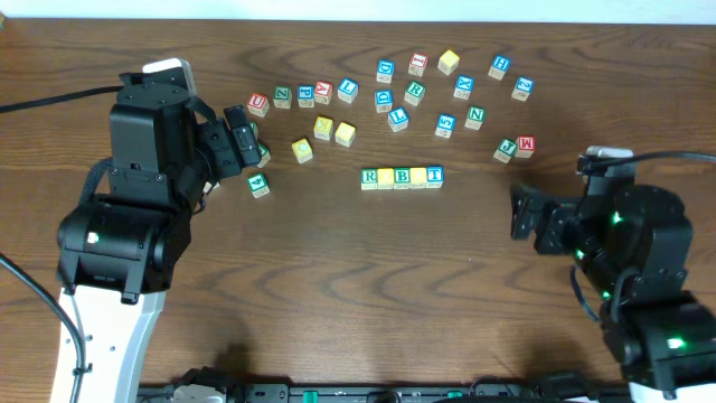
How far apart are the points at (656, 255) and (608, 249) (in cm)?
4.9
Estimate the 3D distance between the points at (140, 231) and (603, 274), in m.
0.424
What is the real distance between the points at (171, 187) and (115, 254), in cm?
7.2
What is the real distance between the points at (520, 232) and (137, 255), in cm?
41.8
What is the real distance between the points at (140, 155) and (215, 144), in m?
0.136
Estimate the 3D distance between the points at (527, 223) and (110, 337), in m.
0.438
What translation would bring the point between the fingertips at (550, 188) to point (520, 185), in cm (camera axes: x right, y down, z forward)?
-5.0, -0.3, -3.6
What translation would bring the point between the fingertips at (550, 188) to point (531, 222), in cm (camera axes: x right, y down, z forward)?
-4.9, 4.0, -7.3
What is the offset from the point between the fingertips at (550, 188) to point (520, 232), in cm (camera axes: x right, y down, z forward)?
-5.8, 5.3, -5.8
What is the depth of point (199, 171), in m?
0.495
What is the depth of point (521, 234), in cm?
60.3
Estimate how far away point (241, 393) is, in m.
0.711
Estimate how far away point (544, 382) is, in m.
0.701
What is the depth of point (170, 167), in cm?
43.3
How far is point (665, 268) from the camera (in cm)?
44.4
